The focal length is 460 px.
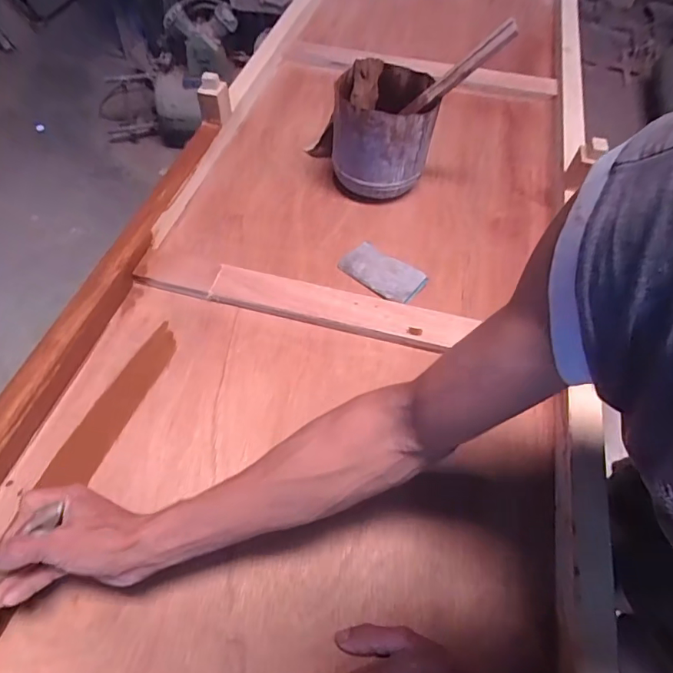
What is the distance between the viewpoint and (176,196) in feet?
2.331

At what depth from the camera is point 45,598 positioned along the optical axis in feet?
1.328

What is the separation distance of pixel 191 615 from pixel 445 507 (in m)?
0.276

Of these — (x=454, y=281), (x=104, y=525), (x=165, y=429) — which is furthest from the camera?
(x=454, y=281)

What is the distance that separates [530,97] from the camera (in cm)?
92.7

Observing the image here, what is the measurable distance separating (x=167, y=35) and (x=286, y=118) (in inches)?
69.95

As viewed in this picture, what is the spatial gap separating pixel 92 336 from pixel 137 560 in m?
0.288

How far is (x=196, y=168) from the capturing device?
0.736 meters

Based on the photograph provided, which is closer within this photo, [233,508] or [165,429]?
[233,508]

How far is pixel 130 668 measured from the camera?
0.397 m

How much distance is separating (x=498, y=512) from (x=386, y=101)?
1.961 feet

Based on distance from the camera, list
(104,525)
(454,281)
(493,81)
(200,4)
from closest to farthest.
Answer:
(104,525), (454,281), (493,81), (200,4)

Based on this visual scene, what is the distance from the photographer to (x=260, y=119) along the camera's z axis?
32.76 inches

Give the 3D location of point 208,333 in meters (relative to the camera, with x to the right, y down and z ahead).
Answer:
(-0.165, -0.004, 0.593)

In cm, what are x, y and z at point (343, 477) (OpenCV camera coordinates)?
(0.5, 11.1, 36.4)

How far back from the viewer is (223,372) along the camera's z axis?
56.8 centimetres

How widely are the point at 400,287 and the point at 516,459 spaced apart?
262 millimetres

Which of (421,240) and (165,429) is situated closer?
(165,429)

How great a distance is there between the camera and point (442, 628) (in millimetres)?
430

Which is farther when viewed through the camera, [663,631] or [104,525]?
[663,631]

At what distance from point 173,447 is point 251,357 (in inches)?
5.53

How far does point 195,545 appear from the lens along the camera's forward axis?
37.0 centimetres

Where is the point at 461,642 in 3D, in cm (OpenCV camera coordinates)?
(11.3, 27.9, 42.4)
